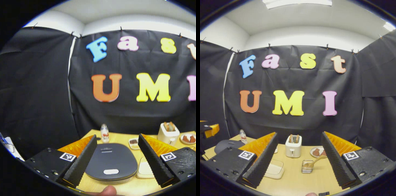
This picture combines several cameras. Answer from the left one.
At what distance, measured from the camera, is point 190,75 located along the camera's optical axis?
447 millimetres

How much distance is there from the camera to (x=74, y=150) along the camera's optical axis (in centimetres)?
9.2

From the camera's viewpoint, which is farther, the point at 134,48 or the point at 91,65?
the point at 91,65

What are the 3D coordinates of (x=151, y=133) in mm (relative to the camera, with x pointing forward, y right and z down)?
(647, 488, 394)

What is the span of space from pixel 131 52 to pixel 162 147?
2.933 feet

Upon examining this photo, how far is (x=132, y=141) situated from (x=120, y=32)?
4.078 feet

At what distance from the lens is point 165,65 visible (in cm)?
57.1

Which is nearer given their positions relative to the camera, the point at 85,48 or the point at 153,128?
the point at 153,128

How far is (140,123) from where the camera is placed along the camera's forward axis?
0.687 m

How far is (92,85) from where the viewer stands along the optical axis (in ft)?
2.908

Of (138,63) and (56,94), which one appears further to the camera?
(56,94)

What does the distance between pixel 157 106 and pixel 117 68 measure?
0.552m

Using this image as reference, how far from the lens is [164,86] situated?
59.4cm

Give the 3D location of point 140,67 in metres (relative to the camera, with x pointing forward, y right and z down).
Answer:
(0.685, 0.373, -0.323)

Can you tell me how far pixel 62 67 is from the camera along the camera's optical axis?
2.889ft

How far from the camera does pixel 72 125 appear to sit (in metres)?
1.018

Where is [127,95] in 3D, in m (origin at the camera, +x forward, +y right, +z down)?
(0.749, 0.264, -0.027)

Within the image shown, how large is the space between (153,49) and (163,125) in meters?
0.794

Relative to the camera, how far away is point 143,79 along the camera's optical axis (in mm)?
669

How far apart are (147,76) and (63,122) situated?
1.031 meters

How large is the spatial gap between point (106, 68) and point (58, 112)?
72.2cm
